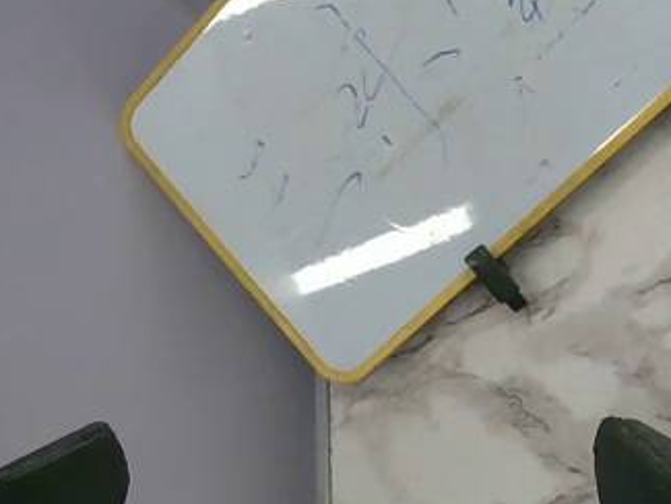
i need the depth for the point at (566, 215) 0.439 meters.
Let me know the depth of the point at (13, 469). 0.114 meters.
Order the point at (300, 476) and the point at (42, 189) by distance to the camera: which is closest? The point at (42, 189).
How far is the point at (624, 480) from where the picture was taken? 0.126 meters.
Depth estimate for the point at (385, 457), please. 0.454 meters.
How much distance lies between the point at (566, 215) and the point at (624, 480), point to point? 0.327 meters.
